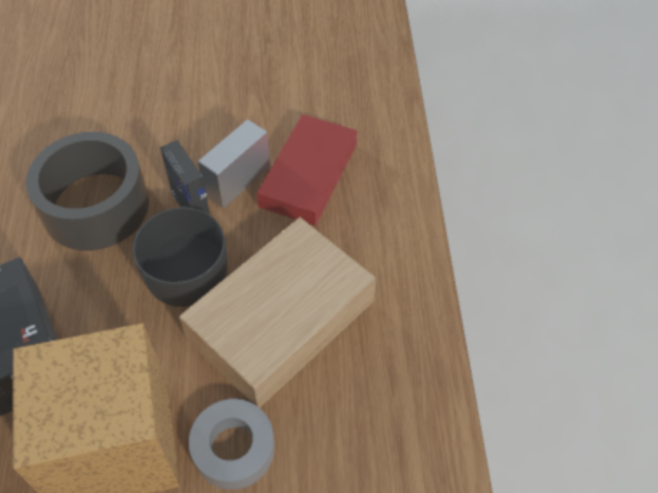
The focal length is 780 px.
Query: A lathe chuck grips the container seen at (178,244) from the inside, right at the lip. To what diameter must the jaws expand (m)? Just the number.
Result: 0.072
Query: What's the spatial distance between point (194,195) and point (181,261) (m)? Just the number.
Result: 0.060
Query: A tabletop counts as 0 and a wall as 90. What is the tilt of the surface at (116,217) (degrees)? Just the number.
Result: 90
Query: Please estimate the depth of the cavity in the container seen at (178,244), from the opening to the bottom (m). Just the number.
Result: 0.038
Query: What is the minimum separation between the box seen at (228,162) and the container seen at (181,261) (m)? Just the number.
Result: 0.034
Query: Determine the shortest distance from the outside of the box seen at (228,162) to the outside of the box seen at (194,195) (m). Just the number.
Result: 0.008
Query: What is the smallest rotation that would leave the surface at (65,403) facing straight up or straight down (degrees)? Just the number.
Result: 0
